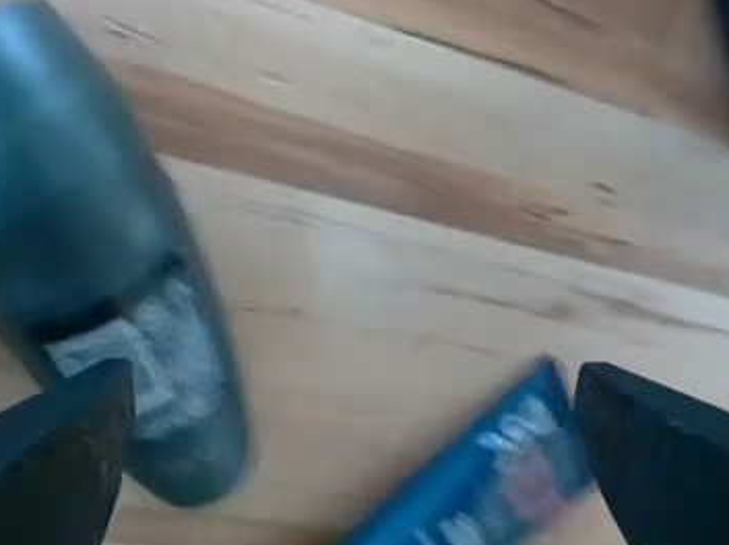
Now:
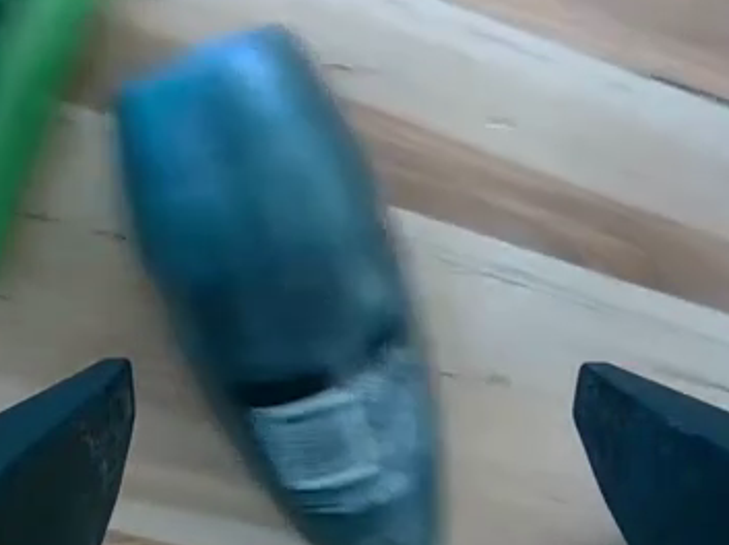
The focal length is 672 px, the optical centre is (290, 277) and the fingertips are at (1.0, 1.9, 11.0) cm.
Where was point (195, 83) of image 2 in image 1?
out of view
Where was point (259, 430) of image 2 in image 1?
[54, 365]
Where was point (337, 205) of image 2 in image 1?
[104, 155]
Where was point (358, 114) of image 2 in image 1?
[134, 74]
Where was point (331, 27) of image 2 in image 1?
out of view
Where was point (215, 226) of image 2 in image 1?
out of view
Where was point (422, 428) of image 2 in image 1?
[213, 355]
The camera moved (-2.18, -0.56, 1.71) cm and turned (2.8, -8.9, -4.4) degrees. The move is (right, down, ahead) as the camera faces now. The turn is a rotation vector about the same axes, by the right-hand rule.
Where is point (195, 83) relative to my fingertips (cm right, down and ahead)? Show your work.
Same point in image 1: out of view, so can't triangulate
Depth by eye: about 10.6 cm
Right of the camera = (x - centre x) * depth / focal length = (195 - 290) * 10.6 / 672 = -1.5 cm
Down from the camera = (y - centre y) * depth / focal length = (83 - 277) * 10.6 / 672 = -3.1 cm
Offset = (right, down, depth) - fingertips = (-1.5, -3.1, 10.6) - (1.0, 1.9, 11.0) = (-2.5, -5.0, -0.4) cm
Between the fingers? no
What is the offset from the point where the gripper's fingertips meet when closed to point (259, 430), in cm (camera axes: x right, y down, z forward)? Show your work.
Same point in image 1: (54, 365)
Lens distortion: small
Without the rotation = (54, 365) rotated by (-2.8, 8.9, 4.4) degrees = (158, 380)
Parallax in x = 158 - 259 = -101 px
Pixels from centre = 158 - 290 = -132 px
Depth = (focal length * move right - pixels from centre * move ahead) / parallax = (672 * (-2.18) - (-132) * 1.71) / (-101) = (-1464.96 - (-225.72)) / (-101) = -1239.24 / (-101) = 12.3 cm
Right of the camera = (x - centre x) * depth / focal length = (259 - 290) * 12.3 / 672 = -0.6 cm
Down from the camera = (y - centre y) * depth / focal length = (430 - 277) * 12.3 / 672 = 2.8 cm
Offset = (right, down, depth) - fingertips = (-0.6, 2.8, 12.3) - (1.0, 1.9, 11.0) = (-1.6, 0.9, 1.3) cm
Between the fingers? maybe
